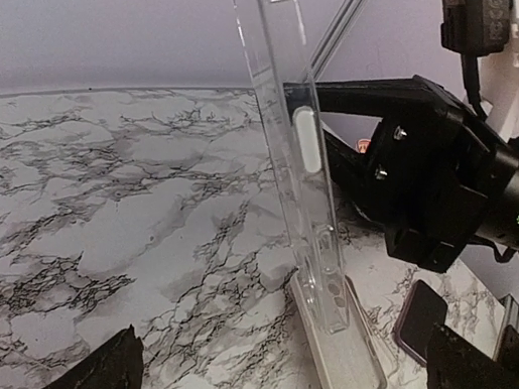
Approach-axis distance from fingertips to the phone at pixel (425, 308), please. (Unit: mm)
Around 256 mm.

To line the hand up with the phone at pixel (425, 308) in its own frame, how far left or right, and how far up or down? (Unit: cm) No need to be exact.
21 cm right, then 27 cm down.

